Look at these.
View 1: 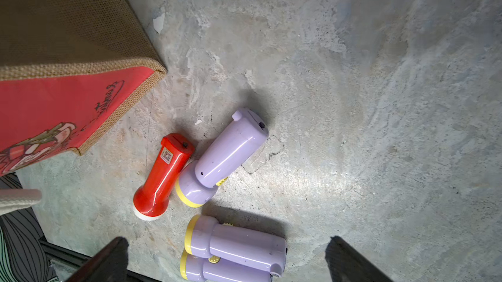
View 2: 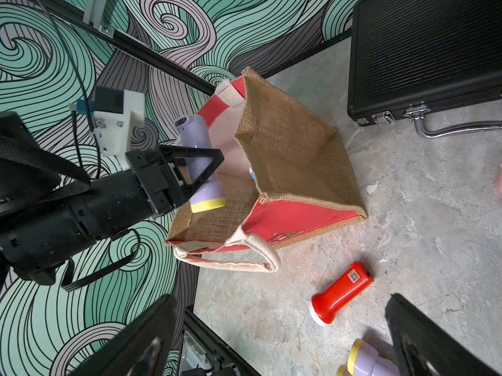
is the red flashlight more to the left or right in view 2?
right
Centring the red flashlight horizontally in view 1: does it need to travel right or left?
right
